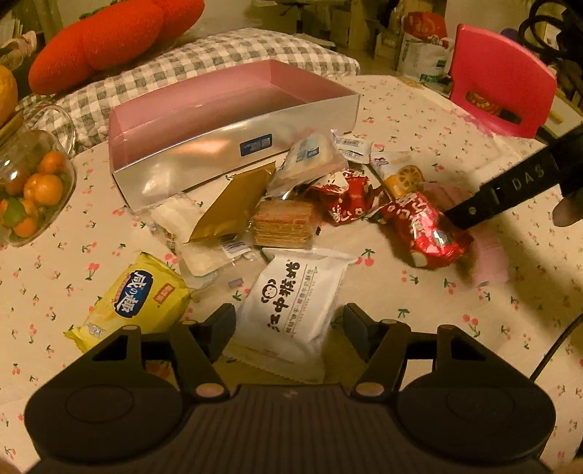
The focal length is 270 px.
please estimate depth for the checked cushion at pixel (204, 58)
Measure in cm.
32.8
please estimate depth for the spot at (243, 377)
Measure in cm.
14.0
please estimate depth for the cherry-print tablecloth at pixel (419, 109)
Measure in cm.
34.9
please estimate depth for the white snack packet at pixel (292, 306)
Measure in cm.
15.1
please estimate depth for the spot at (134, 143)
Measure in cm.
28.4
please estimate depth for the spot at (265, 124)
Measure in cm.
21.8
